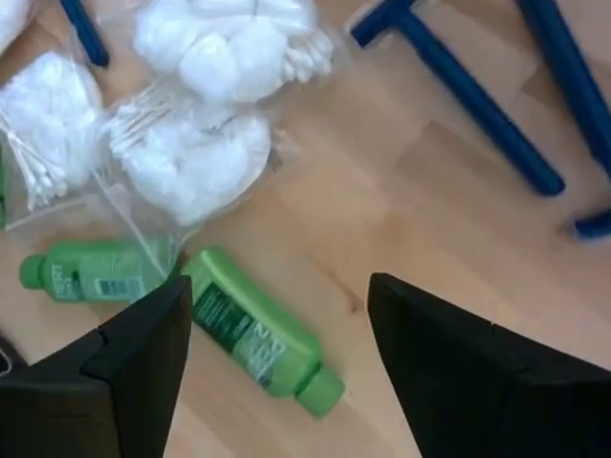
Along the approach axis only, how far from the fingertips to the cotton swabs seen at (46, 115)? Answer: It's 6.0 inches.
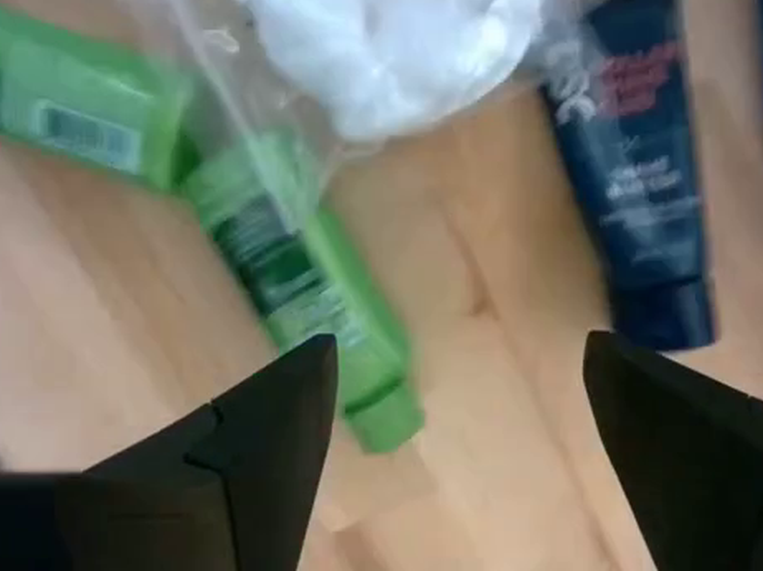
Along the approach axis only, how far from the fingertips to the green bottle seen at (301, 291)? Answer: It's 1.7 inches.
